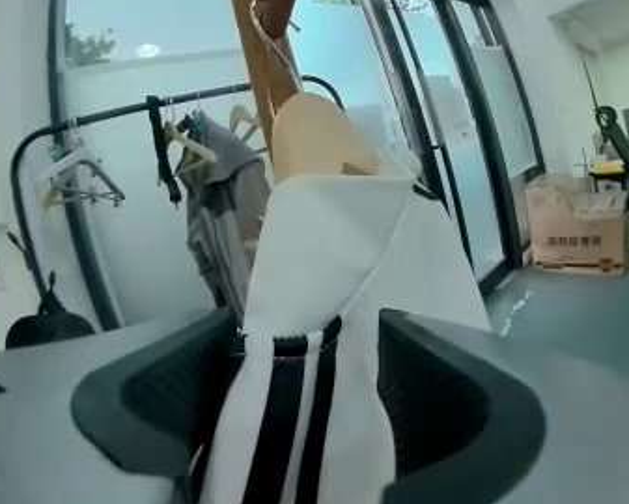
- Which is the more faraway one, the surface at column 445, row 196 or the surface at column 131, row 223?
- The surface at column 445, row 196
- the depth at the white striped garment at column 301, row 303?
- 11.2 cm
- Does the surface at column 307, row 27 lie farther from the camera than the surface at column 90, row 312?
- Yes
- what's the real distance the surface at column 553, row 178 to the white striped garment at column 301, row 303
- 271.8 cm
